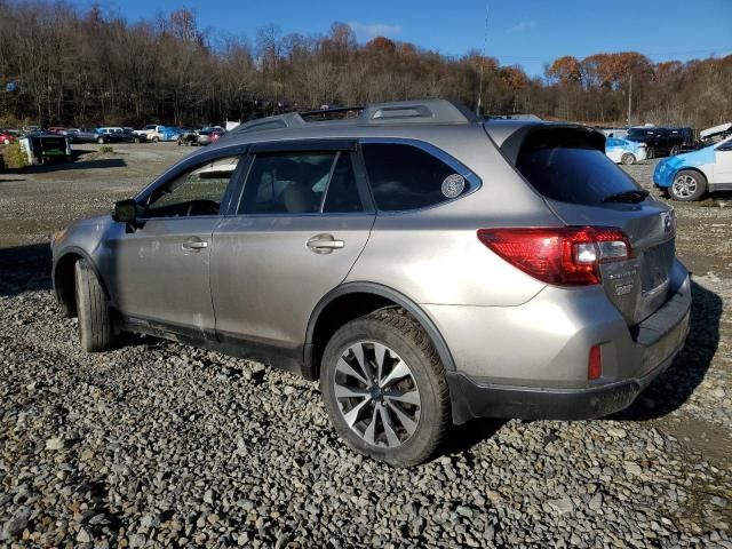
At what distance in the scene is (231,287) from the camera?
137 inches

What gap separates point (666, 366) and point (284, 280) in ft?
6.59

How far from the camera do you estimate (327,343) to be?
316 cm

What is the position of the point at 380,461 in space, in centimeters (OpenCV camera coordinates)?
(7, 96, 302)

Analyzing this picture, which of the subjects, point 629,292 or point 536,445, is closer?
point 629,292

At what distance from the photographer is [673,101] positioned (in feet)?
254

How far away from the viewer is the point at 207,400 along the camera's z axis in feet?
12.4

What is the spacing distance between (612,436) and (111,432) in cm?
284

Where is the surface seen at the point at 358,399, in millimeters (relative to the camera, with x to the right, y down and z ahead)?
(-39, 653, 3057)

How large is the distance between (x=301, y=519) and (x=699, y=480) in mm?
1920

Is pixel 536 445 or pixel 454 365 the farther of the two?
pixel 536 445

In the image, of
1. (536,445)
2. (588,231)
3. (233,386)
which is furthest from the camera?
(233,386)

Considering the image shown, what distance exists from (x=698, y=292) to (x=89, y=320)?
19.2ft

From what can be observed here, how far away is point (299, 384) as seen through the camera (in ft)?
13.3

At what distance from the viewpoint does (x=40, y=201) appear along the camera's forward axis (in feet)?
53.1

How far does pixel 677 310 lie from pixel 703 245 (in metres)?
6.64

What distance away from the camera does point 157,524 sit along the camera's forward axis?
2564mm

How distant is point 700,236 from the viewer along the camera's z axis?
9.52 m

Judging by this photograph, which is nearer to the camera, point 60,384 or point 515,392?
point 515,392

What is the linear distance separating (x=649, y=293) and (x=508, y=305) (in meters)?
0.85

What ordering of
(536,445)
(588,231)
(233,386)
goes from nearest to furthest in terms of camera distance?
1. (588,231)
2. (536,445)
3. (233,386)

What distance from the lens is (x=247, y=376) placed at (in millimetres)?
4160

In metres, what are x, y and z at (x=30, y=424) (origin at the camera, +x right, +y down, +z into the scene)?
(-1.98, 0.89, 3.46)
